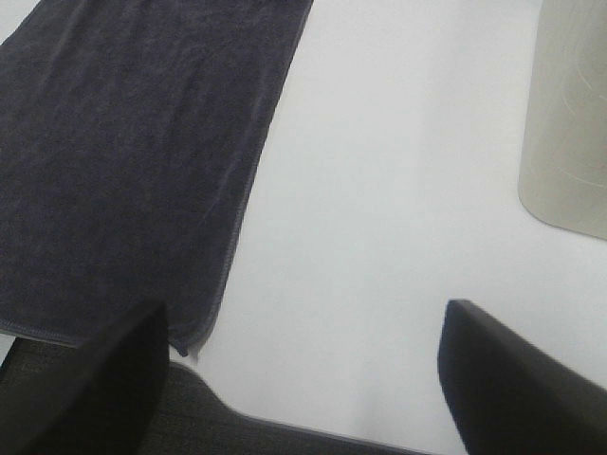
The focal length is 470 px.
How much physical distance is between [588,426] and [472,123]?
1.356ft

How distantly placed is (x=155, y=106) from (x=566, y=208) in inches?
14.27

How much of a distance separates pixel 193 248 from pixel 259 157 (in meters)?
0.102

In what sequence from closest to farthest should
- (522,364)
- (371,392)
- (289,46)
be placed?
1. (522,364)
2. (371,392)
3. (289,46)

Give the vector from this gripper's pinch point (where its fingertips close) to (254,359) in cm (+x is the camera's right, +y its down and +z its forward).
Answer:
(-3.4, 7.2, 21.1)

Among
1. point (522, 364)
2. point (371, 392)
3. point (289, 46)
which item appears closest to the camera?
point (522, 364)

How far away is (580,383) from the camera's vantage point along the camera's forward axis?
8.1cm

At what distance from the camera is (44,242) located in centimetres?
37.4

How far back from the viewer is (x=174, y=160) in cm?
41.6

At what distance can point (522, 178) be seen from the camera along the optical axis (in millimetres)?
398

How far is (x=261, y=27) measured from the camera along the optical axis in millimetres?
507

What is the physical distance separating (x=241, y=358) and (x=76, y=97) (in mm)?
295

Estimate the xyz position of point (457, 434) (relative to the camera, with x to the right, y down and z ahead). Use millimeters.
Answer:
(100, 145, 311)

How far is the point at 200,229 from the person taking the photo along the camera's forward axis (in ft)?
1.254

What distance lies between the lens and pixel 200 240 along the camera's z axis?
377mm

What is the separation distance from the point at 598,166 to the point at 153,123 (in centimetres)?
35.7

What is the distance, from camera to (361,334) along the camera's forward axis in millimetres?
343

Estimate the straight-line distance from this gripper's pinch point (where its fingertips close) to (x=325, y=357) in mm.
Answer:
225

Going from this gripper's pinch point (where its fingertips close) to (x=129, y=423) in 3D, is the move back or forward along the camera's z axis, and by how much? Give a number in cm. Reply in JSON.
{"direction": "back", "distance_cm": 2.4}

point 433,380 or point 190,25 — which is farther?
point 190,25

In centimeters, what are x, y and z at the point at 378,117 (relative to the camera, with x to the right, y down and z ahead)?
(7.1, -8.9, 44.8)

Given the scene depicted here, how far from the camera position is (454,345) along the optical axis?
0.363 ft

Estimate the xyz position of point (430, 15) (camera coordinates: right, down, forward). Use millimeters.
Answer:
(139, -215, 525)

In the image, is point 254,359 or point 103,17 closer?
point 254,359

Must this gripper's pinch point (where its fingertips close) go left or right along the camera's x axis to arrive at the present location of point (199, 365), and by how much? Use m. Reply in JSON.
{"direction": "left", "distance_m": 0.072}

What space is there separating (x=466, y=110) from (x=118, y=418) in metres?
0.432

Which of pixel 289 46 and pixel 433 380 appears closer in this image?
pixel 433 380
